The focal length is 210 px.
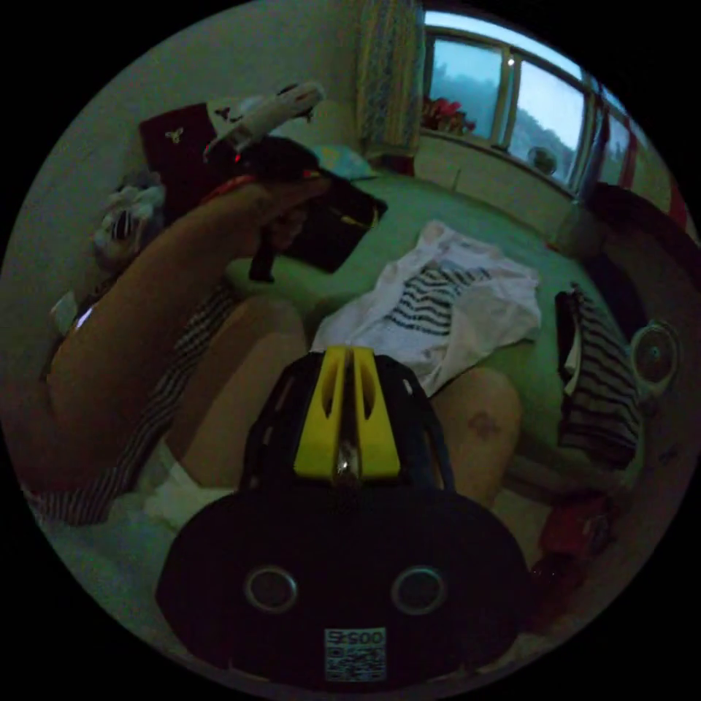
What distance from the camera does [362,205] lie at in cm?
65.6

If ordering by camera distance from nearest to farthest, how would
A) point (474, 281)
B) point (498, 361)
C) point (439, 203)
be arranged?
point (498, 361)
point (474, 281)
point (439, 203)

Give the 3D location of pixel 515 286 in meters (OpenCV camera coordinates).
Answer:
(0.547, -0.234, 0.534)

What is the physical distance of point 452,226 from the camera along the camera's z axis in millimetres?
766

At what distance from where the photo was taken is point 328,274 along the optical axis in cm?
54.9

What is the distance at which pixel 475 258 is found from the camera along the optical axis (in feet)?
1.996

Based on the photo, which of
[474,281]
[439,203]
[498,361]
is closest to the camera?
[498,361]

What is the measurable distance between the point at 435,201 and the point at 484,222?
32.7 centimetres

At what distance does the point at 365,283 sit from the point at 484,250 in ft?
1.835

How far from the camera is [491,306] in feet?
1.539

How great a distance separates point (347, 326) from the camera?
0.460 m

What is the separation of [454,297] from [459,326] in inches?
4.06

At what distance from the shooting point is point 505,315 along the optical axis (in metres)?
0.452

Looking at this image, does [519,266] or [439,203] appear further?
[439,203]

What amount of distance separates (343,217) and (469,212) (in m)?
0.957

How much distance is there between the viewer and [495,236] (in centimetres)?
79.4

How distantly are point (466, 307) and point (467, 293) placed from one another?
5.9 cm

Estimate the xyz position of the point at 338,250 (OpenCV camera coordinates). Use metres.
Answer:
(-0.042, -0.322, 0.577)

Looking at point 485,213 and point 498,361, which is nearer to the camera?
point 498,361

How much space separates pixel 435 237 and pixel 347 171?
0.937 m

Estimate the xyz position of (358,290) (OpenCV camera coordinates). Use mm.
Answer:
(17, -171, 511)

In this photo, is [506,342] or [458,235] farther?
[458,235]

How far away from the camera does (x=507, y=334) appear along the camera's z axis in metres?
0.419
